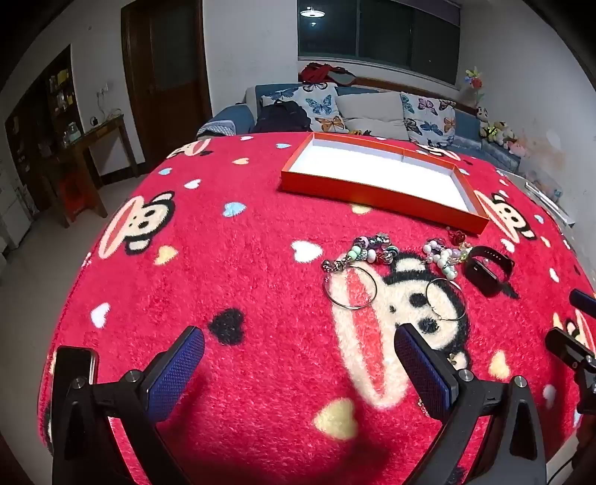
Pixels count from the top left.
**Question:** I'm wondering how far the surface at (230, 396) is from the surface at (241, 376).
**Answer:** 0.7 inches

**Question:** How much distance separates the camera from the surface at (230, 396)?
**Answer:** 5.4 inches

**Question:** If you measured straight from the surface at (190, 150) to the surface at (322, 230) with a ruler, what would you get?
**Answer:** 16.7 inches

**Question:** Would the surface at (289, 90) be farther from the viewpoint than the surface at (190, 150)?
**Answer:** yes

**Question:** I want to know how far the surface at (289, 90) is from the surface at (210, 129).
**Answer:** 31.0 inches

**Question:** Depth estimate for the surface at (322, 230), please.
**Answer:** 10.0 inches

